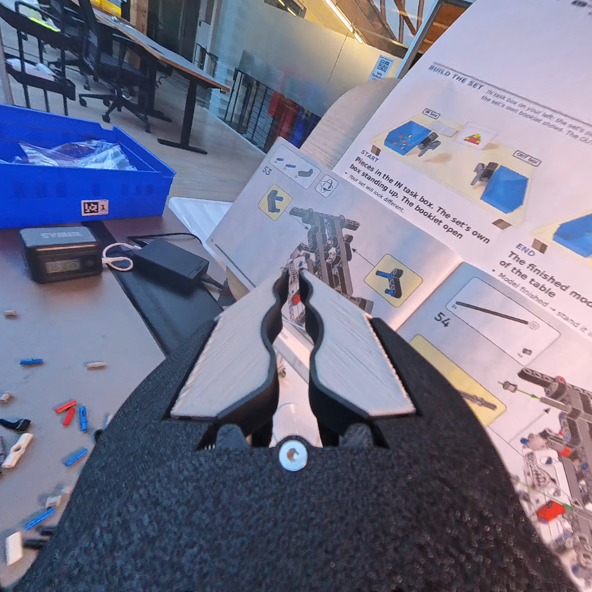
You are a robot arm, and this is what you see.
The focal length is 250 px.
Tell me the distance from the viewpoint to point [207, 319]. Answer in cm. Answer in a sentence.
The camera sees point [207, 319] at a depth of 39.8 cm.
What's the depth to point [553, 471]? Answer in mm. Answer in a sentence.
In this image, the depth of point [553, 471] is roughly 143 mm.
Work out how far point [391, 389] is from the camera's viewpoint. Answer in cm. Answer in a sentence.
The distance between the lens and point [391, 389] is 7.0 cm.
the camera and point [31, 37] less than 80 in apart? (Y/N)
N
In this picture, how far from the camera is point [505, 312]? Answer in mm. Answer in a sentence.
From the viewpoint of this photo, point [505, 312] is 154 mm away.
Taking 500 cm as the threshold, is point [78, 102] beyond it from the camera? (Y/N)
N
